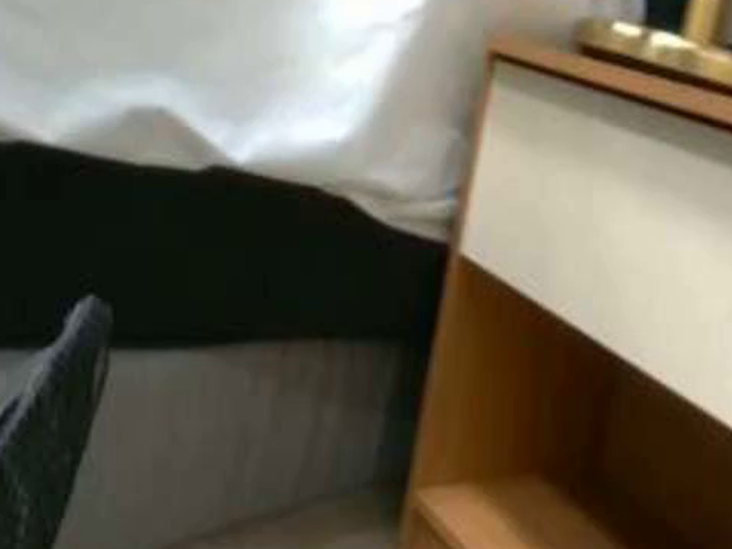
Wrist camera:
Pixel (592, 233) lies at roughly 58.2 centimetres from the camera.
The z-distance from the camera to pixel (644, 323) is 53.9 centimetres.
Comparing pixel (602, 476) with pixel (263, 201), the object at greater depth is pixel (602, 476).
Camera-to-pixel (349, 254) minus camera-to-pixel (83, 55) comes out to 17.4 centimetres.
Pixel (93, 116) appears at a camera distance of 53.9 centimetres.
